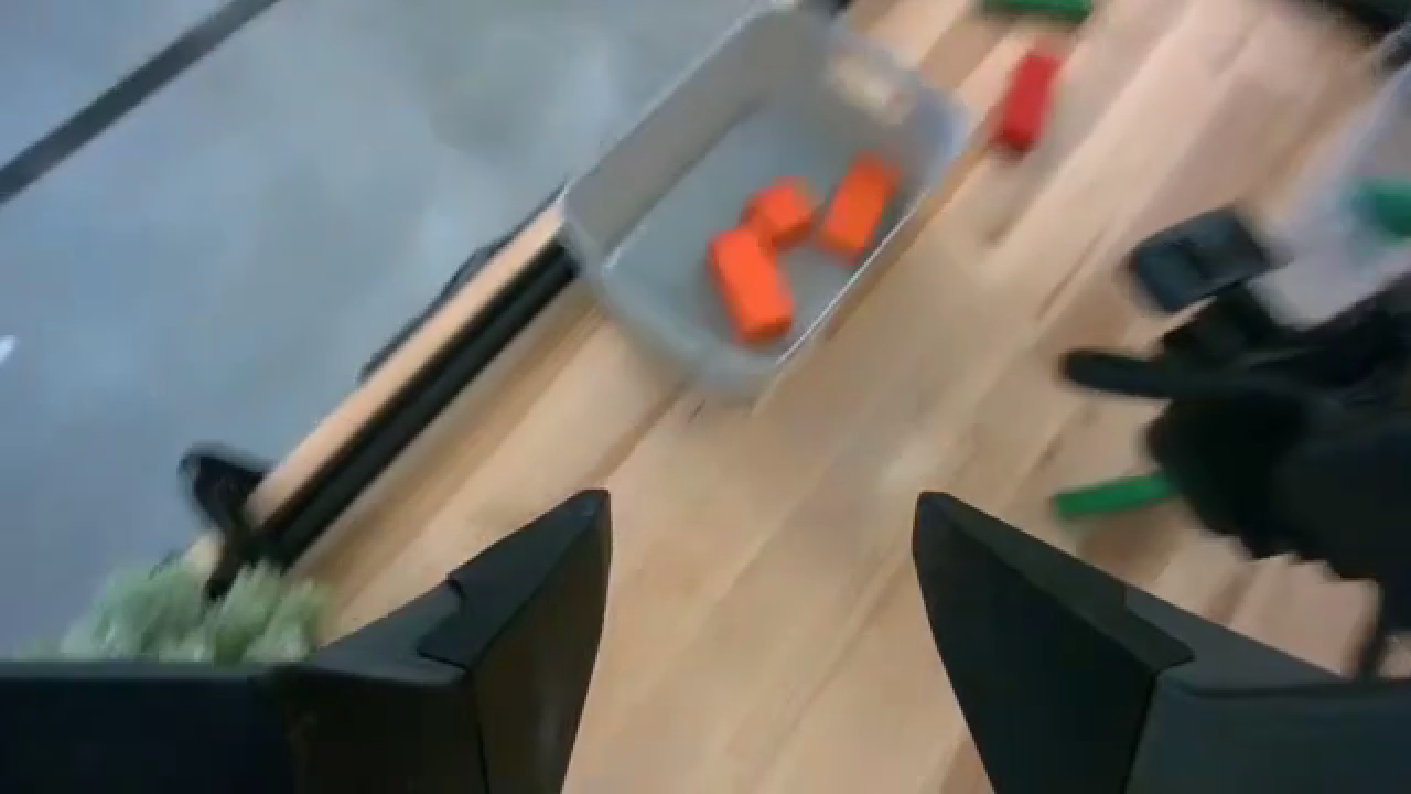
wondering how long the orange block at pixel (752,283) is
Use centimetres.
6.6 centimeters

What's the depth to the orange block at pixel (752,283)? Use centimetres.
39.1 centimeters

How much jaw opening does the orange block at pixel (752,283) require? Use centimetres.
3.5 centimeters

